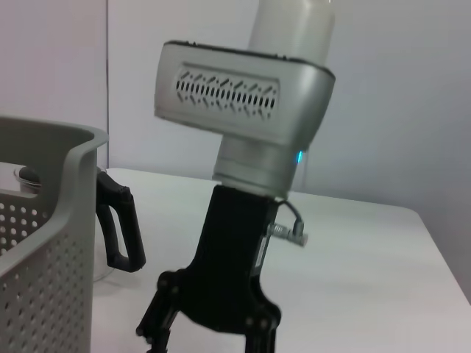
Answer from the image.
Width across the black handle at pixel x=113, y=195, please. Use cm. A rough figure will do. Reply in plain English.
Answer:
The span of the black handle at pixel x=113, y=195 from edge to edge is 4 centimetres.
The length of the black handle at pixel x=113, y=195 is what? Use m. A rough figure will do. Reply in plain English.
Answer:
At full length, the black handle at pixel x=113, y=195 measures close to 0.10 metres.
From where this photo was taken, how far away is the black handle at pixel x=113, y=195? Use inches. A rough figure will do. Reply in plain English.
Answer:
The depth of the black handle at pixel x=113, y=195 is 18 inches.
